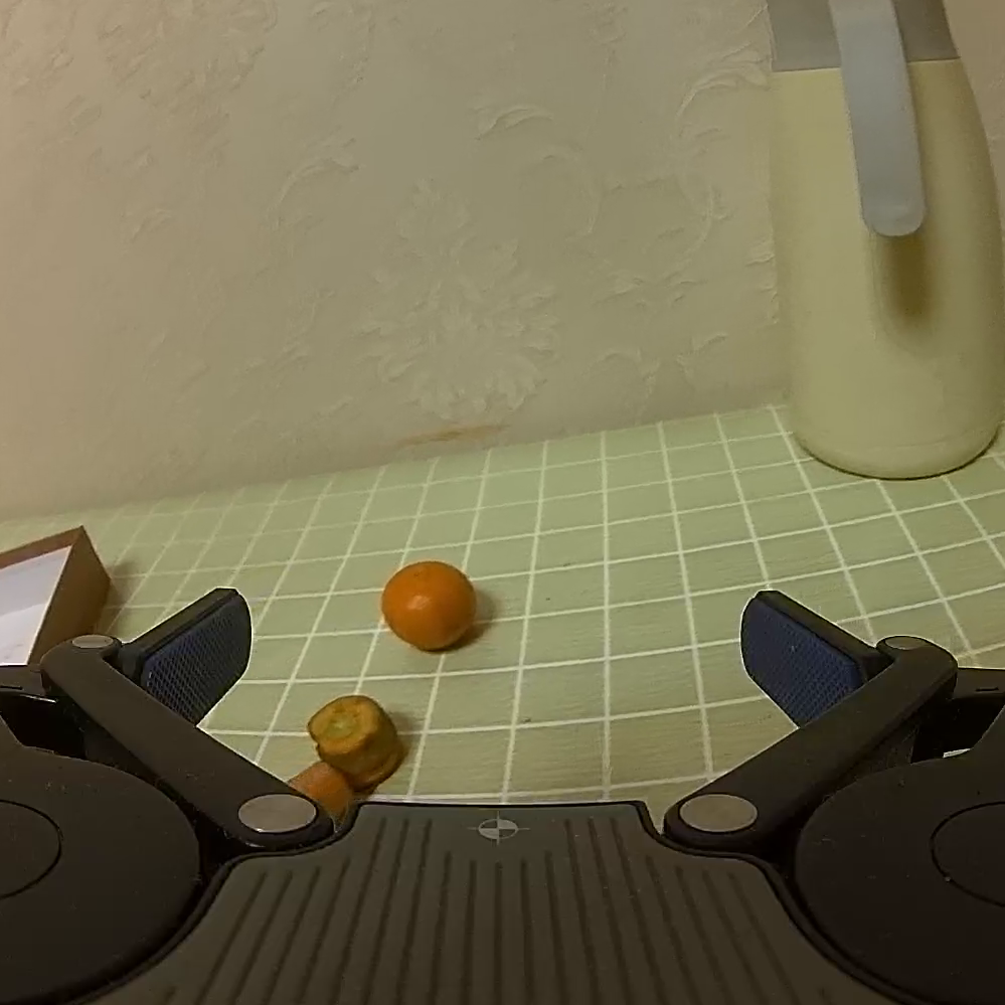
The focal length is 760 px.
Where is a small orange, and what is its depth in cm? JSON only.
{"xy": [429, 603], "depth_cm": 32.6}
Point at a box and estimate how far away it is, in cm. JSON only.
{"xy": [9, 608], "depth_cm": 44.1}
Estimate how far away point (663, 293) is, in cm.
48.0
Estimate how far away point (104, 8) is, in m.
0.43
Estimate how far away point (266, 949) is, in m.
0.04
